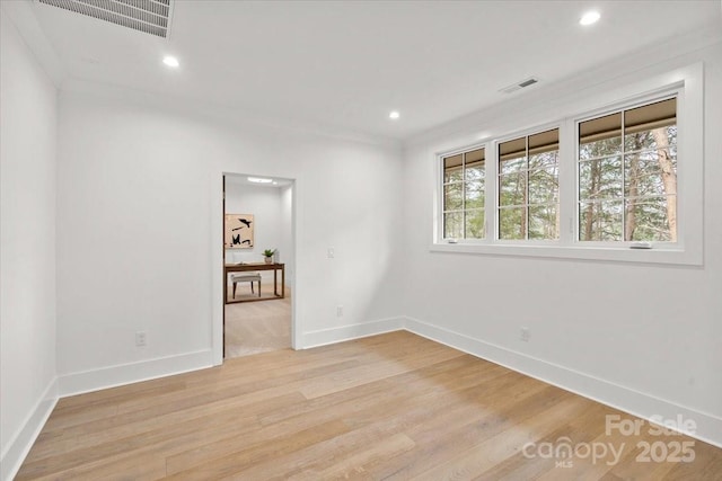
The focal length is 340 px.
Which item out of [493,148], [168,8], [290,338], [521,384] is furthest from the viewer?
[290,338]

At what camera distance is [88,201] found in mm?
2869

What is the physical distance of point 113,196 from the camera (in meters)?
2.96

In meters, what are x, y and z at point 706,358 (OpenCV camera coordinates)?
(2.21, 0.76, 2.16)

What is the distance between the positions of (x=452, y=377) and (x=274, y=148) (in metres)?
2.97

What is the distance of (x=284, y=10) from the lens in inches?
77.0

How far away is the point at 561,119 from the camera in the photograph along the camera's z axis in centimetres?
297

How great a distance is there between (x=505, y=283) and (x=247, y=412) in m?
2.60

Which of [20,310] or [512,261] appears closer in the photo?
[20,310]

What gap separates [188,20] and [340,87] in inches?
49.4

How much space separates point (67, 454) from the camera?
202cm

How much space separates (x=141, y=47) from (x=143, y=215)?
4.62 ft

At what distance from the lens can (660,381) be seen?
2352 millimetres

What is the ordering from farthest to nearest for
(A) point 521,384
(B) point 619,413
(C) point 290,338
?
(C) point 290,338
(A) point 521,384
(B) point 619,413

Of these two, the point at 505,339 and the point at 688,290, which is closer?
the point at 688,290

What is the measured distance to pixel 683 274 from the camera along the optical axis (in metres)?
2.26

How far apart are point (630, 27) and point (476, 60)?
913 millimetres

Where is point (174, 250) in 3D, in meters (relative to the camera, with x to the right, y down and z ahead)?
(-1.77, 0.10, 3.21)

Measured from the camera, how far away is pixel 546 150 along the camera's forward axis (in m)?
3.18

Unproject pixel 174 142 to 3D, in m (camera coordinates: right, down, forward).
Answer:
(-1.77, -0.93, 3.20)

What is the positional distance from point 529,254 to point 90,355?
3.98 meters

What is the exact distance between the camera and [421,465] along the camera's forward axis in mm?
1927

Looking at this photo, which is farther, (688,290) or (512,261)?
(512,261)
